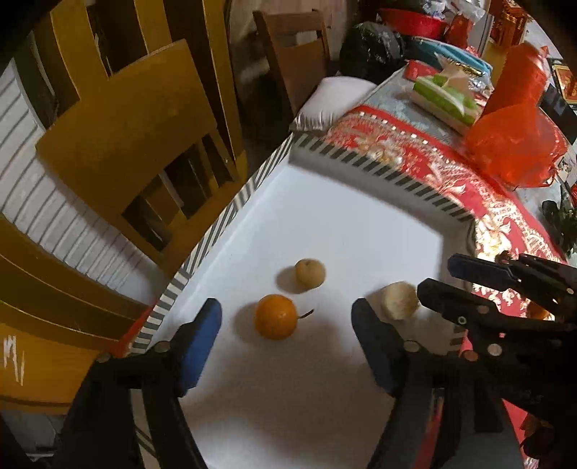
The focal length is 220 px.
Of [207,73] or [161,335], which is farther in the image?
[207,73]

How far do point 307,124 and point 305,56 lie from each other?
275 mm

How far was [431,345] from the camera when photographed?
15.2cm

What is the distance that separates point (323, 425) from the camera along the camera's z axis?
12.8 cm

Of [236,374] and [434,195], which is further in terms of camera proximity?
[434,195]

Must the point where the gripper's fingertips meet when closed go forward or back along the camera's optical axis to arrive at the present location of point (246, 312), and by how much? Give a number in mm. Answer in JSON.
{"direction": "forward", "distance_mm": 43}

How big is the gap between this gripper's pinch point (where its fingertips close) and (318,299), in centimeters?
5.5

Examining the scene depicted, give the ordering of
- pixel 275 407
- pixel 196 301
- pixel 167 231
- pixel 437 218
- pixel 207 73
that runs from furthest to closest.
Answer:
pixel 167 231
pixel 207 73
pixel 437 218
pixel 196 301
pixel 275 407

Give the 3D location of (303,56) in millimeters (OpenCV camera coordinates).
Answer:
(55, -635, 556)

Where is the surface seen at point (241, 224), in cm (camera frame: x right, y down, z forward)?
(-4.4, -1.8, 20.9)

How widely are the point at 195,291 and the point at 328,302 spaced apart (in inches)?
4.52

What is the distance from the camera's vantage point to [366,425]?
0.12 meters

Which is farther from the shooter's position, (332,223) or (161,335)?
(332,223)

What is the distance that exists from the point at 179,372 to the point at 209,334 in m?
0.03

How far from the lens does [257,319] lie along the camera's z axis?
5.78 inches

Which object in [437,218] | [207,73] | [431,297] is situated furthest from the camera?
[207,73]

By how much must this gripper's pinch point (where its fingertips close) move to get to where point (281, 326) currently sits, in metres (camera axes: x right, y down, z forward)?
(-0.003, 0.022, 0.013)

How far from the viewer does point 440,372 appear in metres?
0.06

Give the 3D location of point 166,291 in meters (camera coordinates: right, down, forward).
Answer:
(-0.088, 0.036, 0.143)

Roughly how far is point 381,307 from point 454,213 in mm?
133

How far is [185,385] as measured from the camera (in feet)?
0.21

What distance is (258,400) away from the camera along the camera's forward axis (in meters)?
0.14

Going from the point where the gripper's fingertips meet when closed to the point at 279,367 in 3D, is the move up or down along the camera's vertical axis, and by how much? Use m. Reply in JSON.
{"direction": "down", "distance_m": 0.062}

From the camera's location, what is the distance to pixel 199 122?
0.46m

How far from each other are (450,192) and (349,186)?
15.4 cm

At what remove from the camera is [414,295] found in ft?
0.51

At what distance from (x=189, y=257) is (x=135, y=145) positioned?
384 millimetres
